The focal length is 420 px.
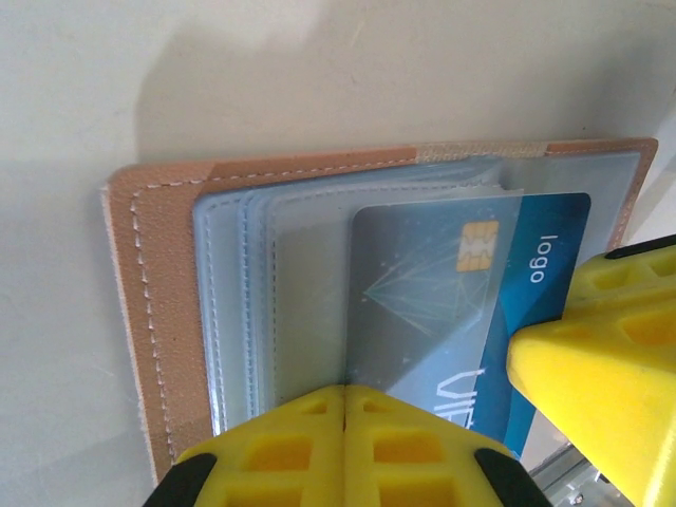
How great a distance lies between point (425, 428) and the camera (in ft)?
0.234

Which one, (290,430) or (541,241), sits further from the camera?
(541,241)

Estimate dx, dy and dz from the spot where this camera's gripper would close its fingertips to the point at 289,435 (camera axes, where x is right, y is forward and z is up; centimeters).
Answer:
(-1.0, -2.2, 0.3)

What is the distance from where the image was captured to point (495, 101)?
9.7 cm

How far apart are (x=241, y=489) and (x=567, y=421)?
0.071 m

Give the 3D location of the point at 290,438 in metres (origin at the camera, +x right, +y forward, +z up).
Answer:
(-0.008, 0.072, -0.032)

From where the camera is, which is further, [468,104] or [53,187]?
[468,104]

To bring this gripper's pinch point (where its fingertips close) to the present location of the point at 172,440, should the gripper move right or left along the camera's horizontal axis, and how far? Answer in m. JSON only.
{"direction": "left", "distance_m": 0.034}

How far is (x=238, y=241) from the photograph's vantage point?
6.7 centimetres

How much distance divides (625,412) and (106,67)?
10.3 centimetres

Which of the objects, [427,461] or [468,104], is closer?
[427,461]

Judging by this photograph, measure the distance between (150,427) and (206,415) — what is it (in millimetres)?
10

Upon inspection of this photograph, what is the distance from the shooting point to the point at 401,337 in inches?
3.60

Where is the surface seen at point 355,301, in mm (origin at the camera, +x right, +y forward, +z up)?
(3, 83, -10)

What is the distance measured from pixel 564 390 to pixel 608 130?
0.086 m

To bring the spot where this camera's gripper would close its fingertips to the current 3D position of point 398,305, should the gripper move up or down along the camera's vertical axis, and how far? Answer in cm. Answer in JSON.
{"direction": "up", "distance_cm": 2.4}

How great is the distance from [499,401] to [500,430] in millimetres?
12

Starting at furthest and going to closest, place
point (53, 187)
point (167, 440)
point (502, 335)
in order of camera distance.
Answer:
point (502, 335)
point (167, 440)
point (53, 187)

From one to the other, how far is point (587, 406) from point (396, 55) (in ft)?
0.261

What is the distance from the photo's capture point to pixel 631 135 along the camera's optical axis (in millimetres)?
137

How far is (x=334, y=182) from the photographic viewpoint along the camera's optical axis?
7.4 cm

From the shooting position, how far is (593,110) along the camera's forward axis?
11.9 centimetres

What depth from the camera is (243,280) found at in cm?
7.0

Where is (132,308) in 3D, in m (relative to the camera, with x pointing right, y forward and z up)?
(-0.033, 0.066, -0.009)

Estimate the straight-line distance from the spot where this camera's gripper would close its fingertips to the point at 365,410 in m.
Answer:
0.014

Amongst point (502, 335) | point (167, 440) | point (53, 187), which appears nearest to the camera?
point (53, 187)

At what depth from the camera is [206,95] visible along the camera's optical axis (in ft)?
0.208
